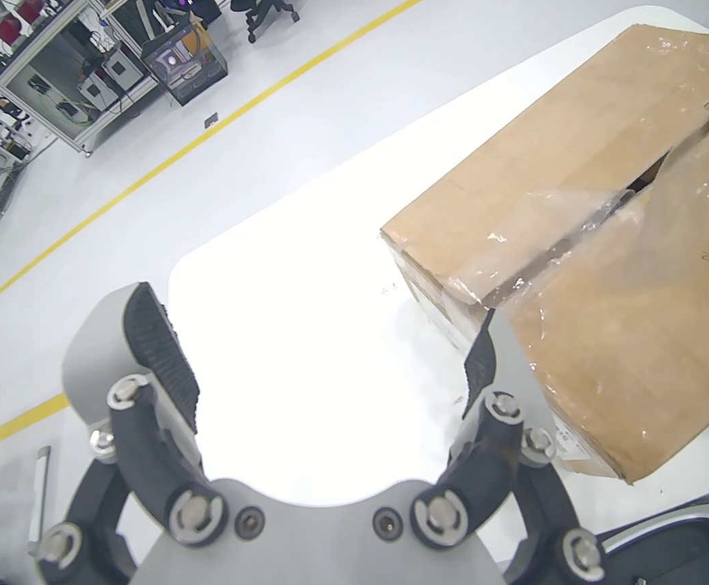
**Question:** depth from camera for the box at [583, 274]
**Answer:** about 22.2 cm

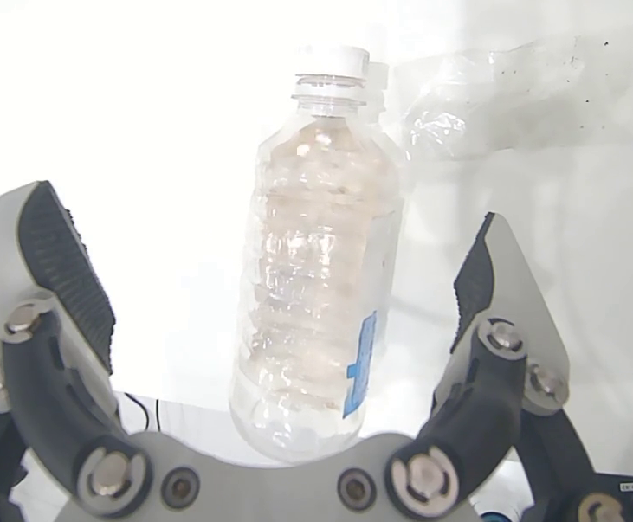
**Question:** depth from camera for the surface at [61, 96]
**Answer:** about 22.5 cm

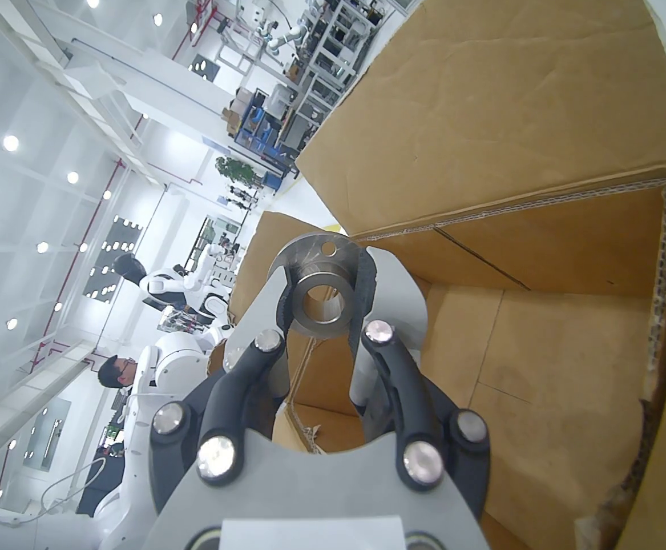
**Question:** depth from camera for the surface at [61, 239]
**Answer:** about 595.8 cm

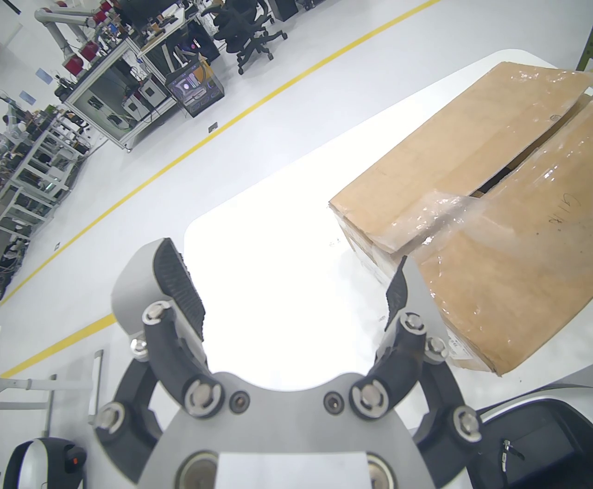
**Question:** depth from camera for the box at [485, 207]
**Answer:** about 20.7 cm

